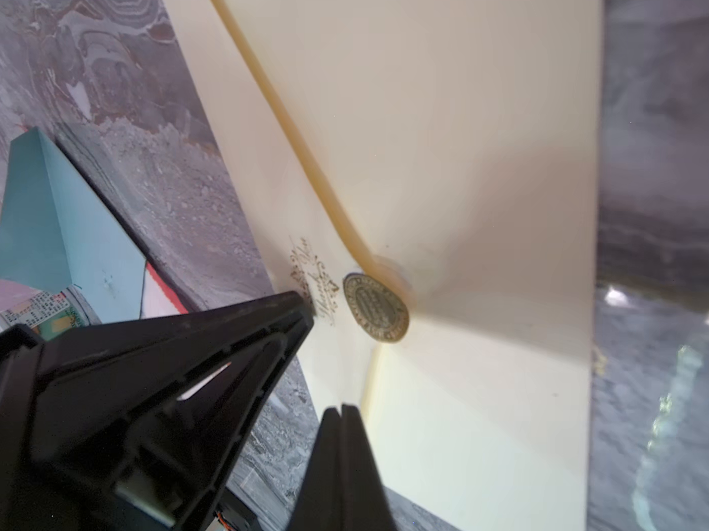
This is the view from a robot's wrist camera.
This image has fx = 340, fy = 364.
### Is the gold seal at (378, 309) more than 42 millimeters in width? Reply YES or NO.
NO

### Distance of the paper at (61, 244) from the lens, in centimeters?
approx. 31.7 centimeters

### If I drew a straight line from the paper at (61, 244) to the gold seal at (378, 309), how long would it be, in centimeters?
approx. 33.9 centimeters

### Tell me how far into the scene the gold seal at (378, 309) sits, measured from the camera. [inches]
approx. 4.5 inches

